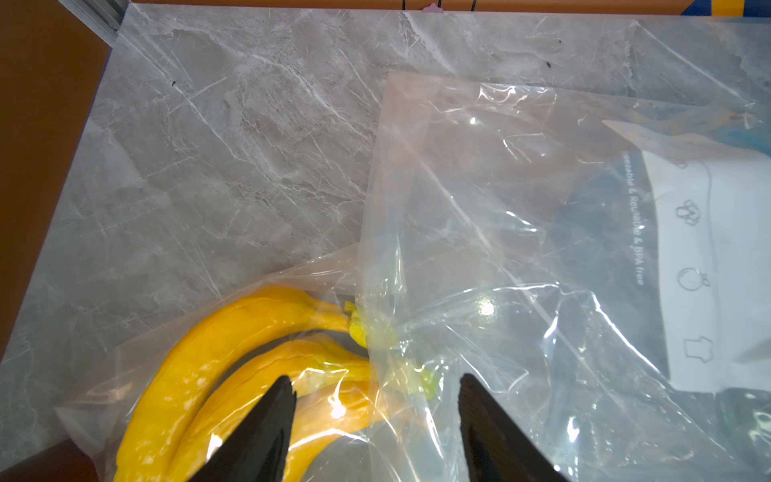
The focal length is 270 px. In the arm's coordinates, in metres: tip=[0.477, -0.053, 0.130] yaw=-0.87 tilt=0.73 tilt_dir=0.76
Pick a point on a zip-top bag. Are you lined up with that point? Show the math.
Zip-top bag: at (317, 268)
Where the gripper would land if lowered straight down: (385, 347)
Error right in the picture: about -0.055 m
Error up in the picture: about 0.057 m
Picture right, in the arm's axes = (cos(yaw), sin(yaw)) = (cos(-0.87), sin(-0.87)) = (0.645, -0.764)
Picture up, in the arm's axes = (-sin(yaw), cos(yaw)) = (0.764, 0.645)
Move = error right * picture right + error up * picture up = -0.055 * (0.645, -0.764) + 0.057 * (0.764, 0.645) = (0.008, 0.079) m
New position = tip + move = (0.477, -0.053) + (0.008, 0.079) = (0.485, 0.026) m
Distance to move = sqrt(0.008^2 + 0.079^2) = 0.079 m
Lined up (within 0.02 m)? 0.079 >= 0.02, so no
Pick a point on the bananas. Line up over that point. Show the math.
Bananas: at (233, 334)
Where the gripper would land if lowered straight down: (385, 347)
Error right in the picture: about -0.088 m
Error up in the picture: about 0.013 m
Picture right, in the arm's axes = (cos(yaw), sin(yaw)) = (cos(-0.87), sin(-0.87)) = (0.645, -0.764)
Picture up, in the arm's axes = (-sin(yaw), cos(yaw)) = (0.764, 0.645)
Move = error right * picture right + error up * picture up = -0.088 * (0.645, -0.764) + 0.013 * (0.764, 0.645) = (-0.047, 0.076) m
New position = tip + move = (0.477, -0.053) + (-0.047, 0.076) = (0.430, 0.023) m
Distance to move = sqrt((-0.047)^2 + 0.076^2) = 0.089 m
Lined up before the move (within 0.02 m)? 0.089 >= 0.02, so no
